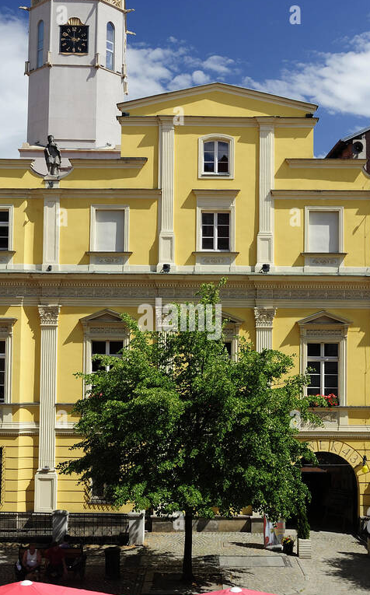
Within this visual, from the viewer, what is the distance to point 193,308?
803 inches

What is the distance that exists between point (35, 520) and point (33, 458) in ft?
6.85

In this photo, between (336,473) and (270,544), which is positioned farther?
(336,473)

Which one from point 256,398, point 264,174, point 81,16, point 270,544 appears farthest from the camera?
point 81,16

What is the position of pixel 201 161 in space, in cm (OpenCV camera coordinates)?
(57, -465, 2391)

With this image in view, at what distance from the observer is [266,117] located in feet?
78.4

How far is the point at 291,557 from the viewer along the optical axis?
63.3 feet

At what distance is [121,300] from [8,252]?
4.25 metres

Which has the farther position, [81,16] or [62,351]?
[81,16]

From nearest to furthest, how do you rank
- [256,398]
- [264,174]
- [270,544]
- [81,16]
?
[256,398], [270,544], [264,174], [81,16]

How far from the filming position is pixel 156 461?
14.7m

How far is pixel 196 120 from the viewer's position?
2393cm

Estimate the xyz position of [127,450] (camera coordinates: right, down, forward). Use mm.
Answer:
(-1290, 3459, 15117)

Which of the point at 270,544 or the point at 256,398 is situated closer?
the point at 256,398

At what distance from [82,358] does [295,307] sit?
24.4ft

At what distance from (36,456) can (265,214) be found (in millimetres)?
11359

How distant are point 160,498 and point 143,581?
12.9 feet

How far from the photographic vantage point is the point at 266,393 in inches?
597

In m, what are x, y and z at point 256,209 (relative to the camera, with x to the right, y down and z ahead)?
(2.44, -2.98, 23.69)

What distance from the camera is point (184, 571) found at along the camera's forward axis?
16234 millimetres

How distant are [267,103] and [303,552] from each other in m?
14.9

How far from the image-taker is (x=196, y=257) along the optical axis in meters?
23.4

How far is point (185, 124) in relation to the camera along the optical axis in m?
24.0
